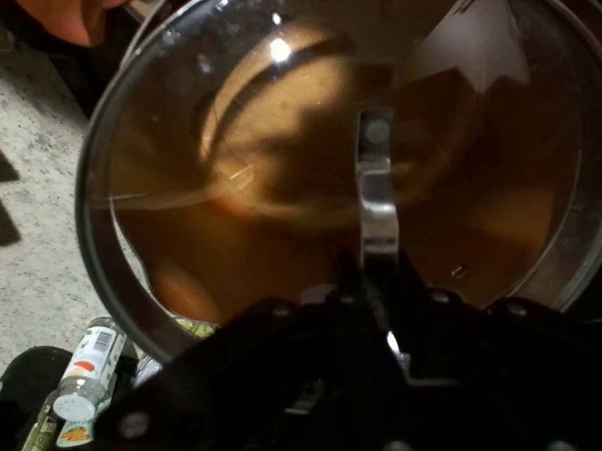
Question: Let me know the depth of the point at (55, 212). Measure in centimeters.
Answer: From where the picture was taken, the point at (55, 212) is about 42.2 centimeters away.

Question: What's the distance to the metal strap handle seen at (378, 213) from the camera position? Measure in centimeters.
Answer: The distance between the camera and the metal strap handle seen at (378, 213) comes out to 14.7 centimeters.

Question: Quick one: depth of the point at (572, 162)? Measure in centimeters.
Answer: The distance from the camera to the point at (572, 162) is 20.3 centimeters.

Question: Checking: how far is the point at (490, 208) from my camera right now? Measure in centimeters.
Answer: In this image, the depth of the point at (490, 208) is roughly 22.2 centimeters.

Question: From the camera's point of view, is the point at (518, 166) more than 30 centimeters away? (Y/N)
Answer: N

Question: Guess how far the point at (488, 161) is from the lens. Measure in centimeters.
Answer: The camera is separated from the point at (488, 161) by 21.8 centimeters.

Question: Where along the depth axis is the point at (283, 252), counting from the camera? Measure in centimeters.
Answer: The range from the camera to the point at (283, 252) is 23.9 centimeters.

